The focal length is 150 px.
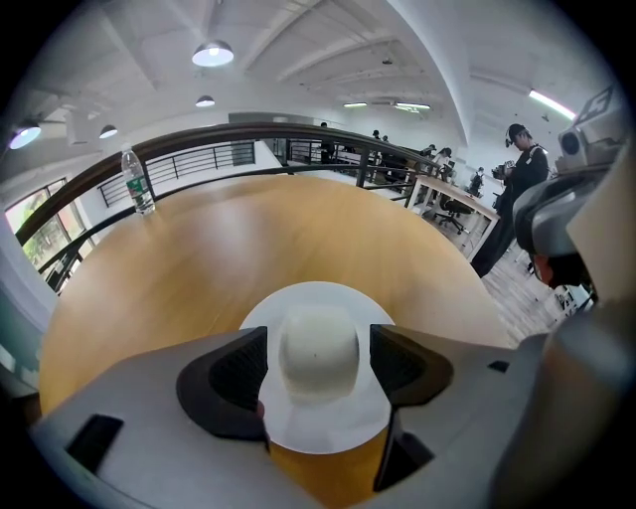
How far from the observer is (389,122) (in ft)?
14.435

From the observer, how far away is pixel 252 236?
24.6 cm

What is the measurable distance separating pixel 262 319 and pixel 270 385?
0.194 ft

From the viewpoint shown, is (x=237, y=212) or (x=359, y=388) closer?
(x=359, y=388)

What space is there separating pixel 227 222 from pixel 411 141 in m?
6.860

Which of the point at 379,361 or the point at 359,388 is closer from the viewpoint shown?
the point at 379,361

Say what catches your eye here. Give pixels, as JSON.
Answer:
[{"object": "person", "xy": [522, 165]}, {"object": "domed knob", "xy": [318, 345]}, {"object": "clear water bottle", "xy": [138, 181]}]

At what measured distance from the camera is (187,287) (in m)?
0.153

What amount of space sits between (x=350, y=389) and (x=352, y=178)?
17.063 feet

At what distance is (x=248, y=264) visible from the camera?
194 mm

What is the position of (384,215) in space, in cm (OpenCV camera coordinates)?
(17.0, -9.4, 36.1)

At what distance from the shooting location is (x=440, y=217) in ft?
8.631

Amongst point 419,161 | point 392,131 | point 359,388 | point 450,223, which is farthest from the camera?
point 392,131

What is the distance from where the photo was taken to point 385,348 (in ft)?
0.220

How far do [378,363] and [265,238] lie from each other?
0.754 feet

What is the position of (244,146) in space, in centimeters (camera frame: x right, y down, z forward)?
(-289.6, -418.2, 488.1)

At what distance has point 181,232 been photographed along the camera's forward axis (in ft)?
0.798

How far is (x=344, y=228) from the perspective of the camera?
0.289m
